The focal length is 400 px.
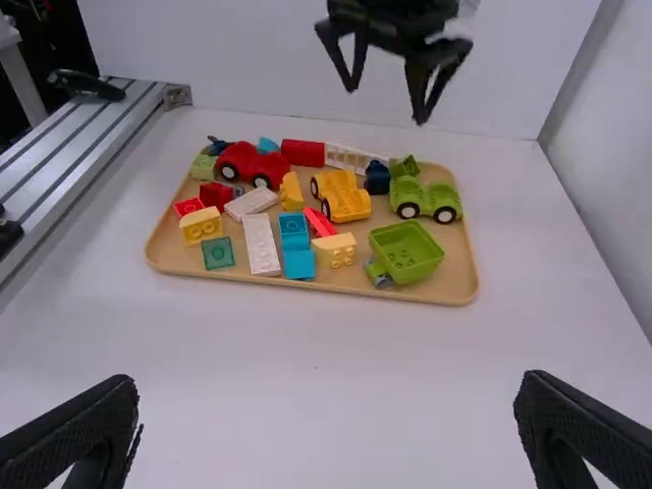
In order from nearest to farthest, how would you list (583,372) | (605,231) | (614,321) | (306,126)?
(583,372) → (614,321) → (605,231) → (306,126)

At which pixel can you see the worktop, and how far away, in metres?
[317,347], 0.389 metres

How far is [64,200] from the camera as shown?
1.563ft

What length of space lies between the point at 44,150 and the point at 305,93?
40.4cm

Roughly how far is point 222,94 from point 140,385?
0.53 metres

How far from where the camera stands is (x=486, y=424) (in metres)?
0.35

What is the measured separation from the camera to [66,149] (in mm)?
544

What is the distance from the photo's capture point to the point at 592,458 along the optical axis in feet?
0.23

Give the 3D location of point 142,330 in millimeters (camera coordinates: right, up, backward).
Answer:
(-181, -79, -389)

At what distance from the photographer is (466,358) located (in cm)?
39.2

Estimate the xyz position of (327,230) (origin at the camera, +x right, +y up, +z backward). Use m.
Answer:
(0.000, 0.022, -0.474)

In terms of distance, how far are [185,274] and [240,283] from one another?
61 mm

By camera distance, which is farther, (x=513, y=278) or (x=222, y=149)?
(x=222, y=149)

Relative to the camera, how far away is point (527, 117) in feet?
2.26

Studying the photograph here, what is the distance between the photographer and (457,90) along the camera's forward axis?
0.67m

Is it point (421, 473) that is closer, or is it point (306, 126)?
point (421, 473)

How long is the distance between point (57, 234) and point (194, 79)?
0.37 m

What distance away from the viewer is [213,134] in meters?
0.66
